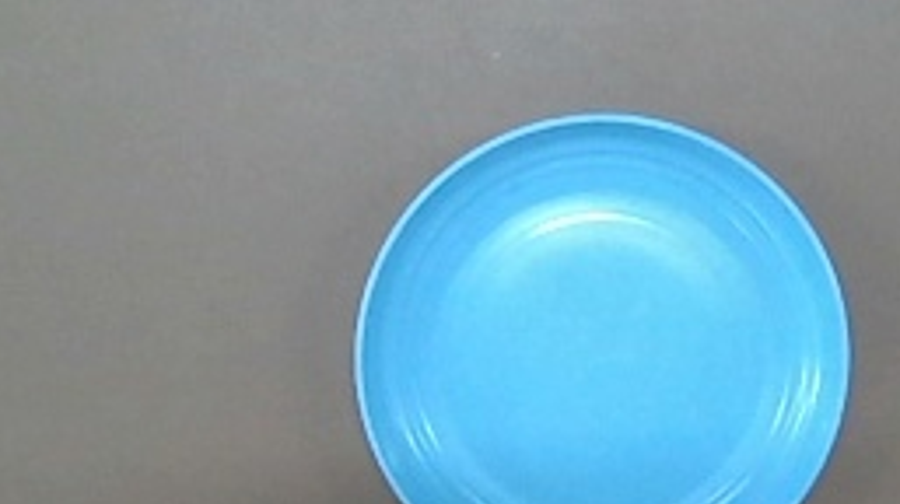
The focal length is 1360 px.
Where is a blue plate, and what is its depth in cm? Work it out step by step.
Location: (607, 341)
Edge pixels: (358, 358), (845, 358)
Size in pixels = 845 − 358 = 487 px
True size ≈ 19.6 cm
Distance = focal length × true size ÷ size in pixels = 1360 × 19.6 ÷ 487 = 54.7 cm
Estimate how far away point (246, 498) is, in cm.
57.7
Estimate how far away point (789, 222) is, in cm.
54.0
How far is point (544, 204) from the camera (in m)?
0.553
